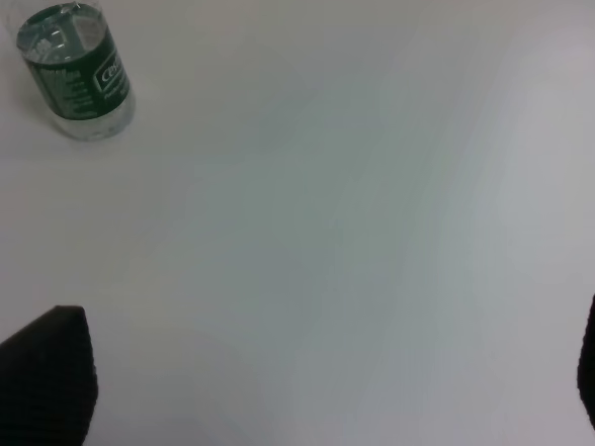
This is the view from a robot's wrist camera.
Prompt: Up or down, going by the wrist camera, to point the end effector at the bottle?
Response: up

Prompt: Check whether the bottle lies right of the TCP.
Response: no

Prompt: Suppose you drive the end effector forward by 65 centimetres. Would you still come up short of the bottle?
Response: no

